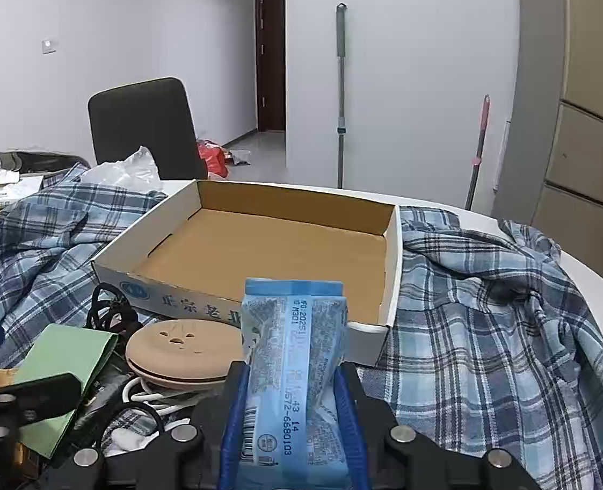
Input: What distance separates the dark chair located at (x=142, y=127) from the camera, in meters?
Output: About 0.961 m from the camera.
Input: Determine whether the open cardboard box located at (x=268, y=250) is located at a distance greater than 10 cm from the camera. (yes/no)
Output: yes
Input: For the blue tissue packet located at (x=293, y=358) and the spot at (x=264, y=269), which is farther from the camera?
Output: It would be the spot at (x=264, y=269).
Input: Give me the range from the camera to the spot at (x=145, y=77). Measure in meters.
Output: The spot at (x=145, y=77) sits about 2.003 m away.
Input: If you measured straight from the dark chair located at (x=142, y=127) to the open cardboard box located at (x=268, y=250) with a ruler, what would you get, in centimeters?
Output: About 90.2 cm, straight-line.
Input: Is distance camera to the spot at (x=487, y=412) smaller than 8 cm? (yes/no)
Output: no
